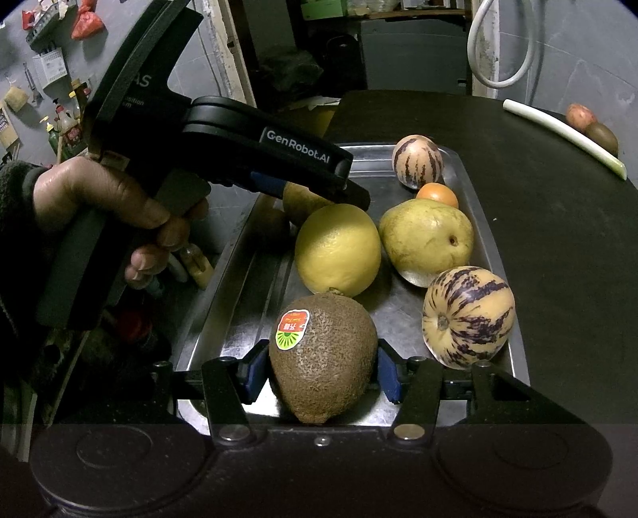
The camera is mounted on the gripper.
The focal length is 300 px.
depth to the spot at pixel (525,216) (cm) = 23.1
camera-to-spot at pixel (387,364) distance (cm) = 11.3
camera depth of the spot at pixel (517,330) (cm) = 14.9
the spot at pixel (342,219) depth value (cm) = 17.5
